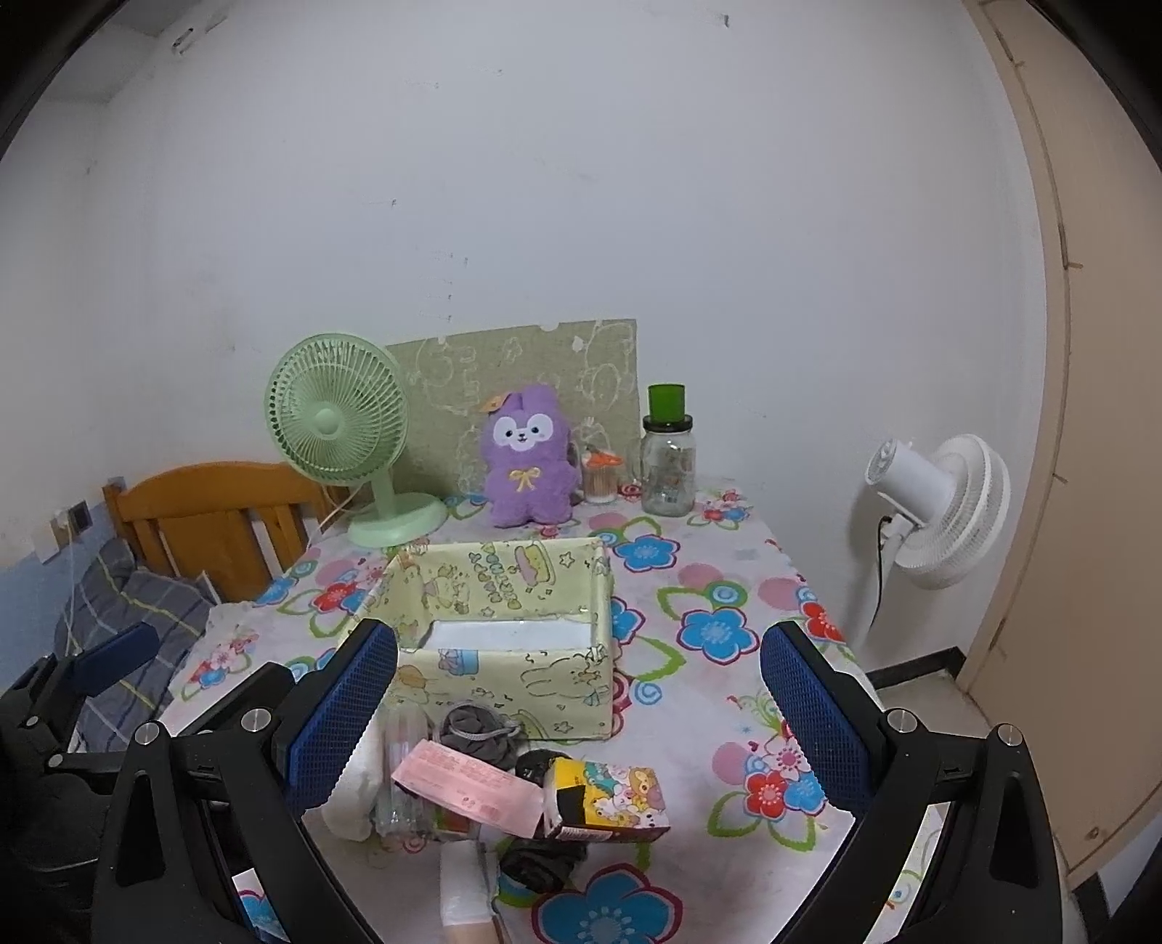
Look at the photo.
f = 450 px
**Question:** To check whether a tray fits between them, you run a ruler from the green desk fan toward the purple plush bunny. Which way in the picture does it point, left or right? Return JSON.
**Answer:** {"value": "right"}

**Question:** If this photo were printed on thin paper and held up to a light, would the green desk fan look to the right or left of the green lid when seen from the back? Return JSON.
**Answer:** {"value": "right"}

